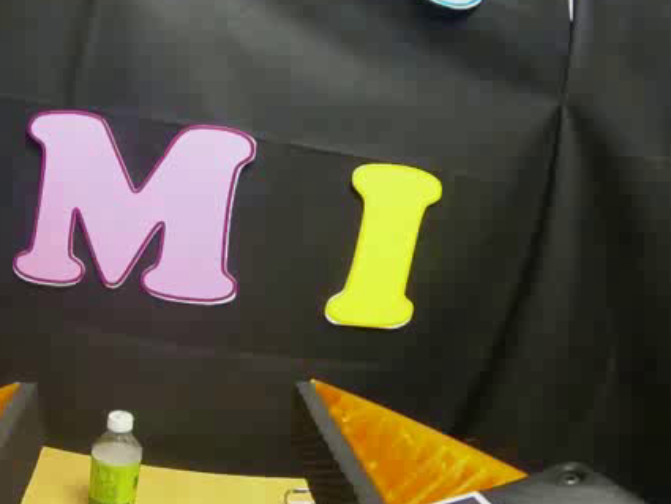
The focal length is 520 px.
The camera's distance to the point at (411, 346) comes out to 90.1 centimeters.
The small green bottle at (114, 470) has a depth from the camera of 52.3 centimeters.
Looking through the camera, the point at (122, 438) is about 53.5 centimeters away.
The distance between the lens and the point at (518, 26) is 88.3 centimeters.
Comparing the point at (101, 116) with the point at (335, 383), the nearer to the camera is the point at (101, 116).
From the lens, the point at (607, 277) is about 90.2 centimeters away.
